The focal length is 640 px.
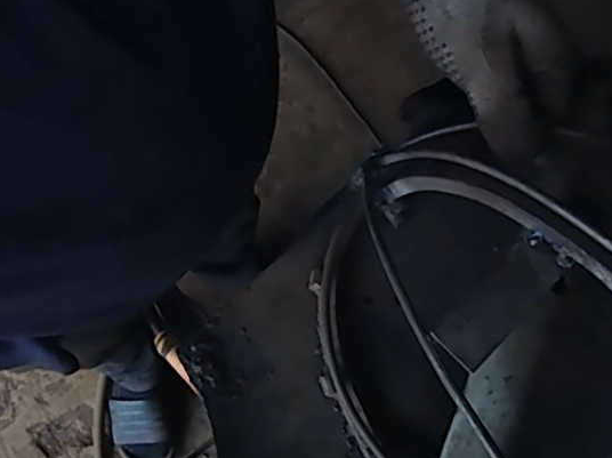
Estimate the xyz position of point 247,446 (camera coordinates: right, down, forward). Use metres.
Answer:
(-0.032, 0.119, 0.347)

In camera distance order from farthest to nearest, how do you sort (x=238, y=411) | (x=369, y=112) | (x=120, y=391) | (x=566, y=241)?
(x=369, y=112), (x=120, y=391), (x=238, y=411), (x=566, y=241)

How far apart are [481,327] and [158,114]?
16.5 centimetres

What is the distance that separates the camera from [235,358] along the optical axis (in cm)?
36.3

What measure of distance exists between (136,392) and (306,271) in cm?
81.2

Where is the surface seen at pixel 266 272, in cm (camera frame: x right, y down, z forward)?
(-2.3, 2.6, 37.8)

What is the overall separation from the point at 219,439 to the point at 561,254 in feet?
0.657

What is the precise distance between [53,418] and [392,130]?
86.4 centimetres

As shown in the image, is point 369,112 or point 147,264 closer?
point 147,264

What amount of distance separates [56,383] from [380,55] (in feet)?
3.038

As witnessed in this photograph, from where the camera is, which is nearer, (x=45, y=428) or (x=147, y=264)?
(x=147, y=264)

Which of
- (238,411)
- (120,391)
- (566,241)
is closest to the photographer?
(566,241)

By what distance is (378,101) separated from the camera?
1.377 meters

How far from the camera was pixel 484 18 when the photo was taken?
315 millimetres

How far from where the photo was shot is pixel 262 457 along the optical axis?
0.346 meters

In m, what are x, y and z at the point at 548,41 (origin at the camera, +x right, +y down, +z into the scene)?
(0.121, -0.093, 0.328)

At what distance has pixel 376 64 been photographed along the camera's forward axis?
140.0 centimetres

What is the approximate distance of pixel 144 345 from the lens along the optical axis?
3.327 feet

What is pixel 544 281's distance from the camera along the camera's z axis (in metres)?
0.297

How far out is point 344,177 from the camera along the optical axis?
1.334 metres

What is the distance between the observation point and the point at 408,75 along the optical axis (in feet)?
4.507

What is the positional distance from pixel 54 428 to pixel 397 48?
3.318 feet

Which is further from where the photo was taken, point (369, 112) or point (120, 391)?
point (369, 112)
